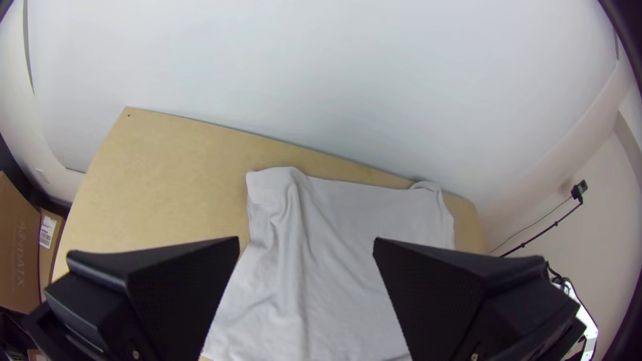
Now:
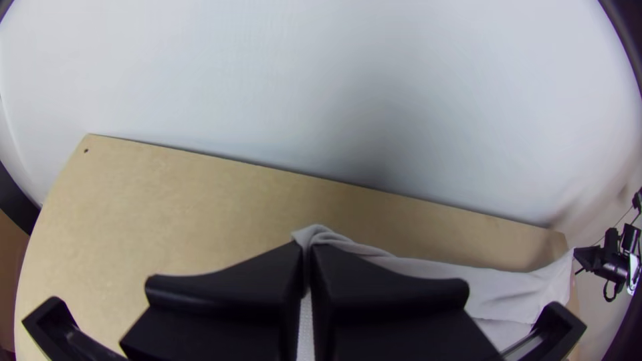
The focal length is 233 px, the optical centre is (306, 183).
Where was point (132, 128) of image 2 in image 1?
[159, 106]
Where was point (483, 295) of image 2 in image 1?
[344, 204]
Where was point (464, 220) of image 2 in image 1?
[334, 163]
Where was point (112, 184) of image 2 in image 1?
[151, 132]
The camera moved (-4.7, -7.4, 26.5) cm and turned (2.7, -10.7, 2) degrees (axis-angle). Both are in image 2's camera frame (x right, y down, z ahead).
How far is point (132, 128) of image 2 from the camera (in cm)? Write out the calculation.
Same point in image 1: (159, 106)
Lens distortion: too large to triangulate
Depth ≈ 19.7 cm
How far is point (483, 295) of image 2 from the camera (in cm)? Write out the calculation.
Same point in image 1: (344, 204)
Lens distortion: too large to triangulate
Depth ≈ 19.7 cm
